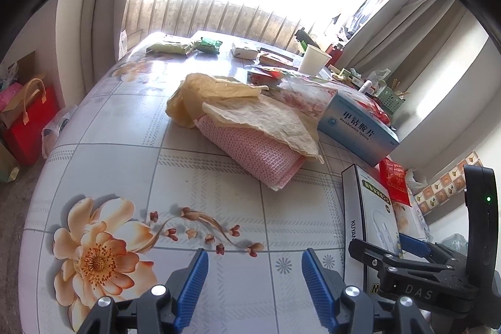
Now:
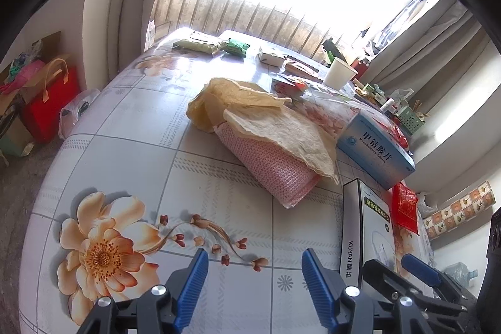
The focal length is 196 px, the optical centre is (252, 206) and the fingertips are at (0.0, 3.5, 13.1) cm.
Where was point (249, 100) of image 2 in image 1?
[226, 92]
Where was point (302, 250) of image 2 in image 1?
[296, 231]
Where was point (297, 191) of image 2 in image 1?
[283, 173]
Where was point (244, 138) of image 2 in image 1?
[225, 128]
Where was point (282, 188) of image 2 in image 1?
[268, 171]
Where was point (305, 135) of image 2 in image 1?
[286, 119]
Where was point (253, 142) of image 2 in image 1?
[234, 130]
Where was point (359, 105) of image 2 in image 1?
[336, 86]
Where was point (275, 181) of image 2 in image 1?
[260, 166]
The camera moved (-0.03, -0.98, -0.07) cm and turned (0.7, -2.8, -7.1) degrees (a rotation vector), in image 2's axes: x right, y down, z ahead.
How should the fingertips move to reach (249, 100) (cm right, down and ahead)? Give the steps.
Match in image 1: (226, 92)
Lens distortion: too large to triangulate
Estimated depth ≈ 18.6 cm
Right of the camera ≈ -0.3 cm
Down from the camera ≈ -11.2 cm
From the fingertips = (right, down, depth) - fingertips = (-0.3, -11.2, 18.6) - (0.0, 3.5, 13.1) = (-0.3, -14.7, 5.5) cm
Between the fingers? no
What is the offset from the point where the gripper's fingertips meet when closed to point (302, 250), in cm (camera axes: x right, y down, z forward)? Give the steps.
Match in image 1: (296, 231)
Lens distortion: too large to triangulate
Estimated depth ≈ 17.2 cm
Right of the camera ≈ 4.5 cm
Down from the camera ≈ 4.0 cm
From the fingertips = (right, down, depth) - fingertips = (4.5, 4.0, 17.2) - (0.0, 3.5, 13.1) = (4.5, 0.5, 4.1) cm
Between the fingers? no
